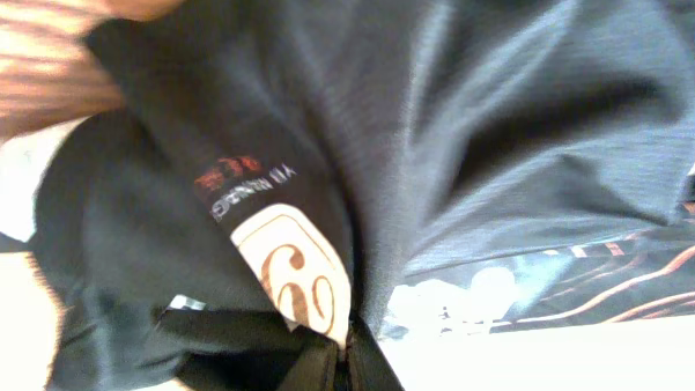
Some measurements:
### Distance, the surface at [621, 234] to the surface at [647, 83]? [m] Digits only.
0.082

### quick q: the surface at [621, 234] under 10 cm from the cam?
no

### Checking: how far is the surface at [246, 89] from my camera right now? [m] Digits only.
0.117

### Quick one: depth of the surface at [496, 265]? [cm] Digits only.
18.6

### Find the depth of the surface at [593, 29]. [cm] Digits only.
13.0

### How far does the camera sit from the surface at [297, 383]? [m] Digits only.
0.060

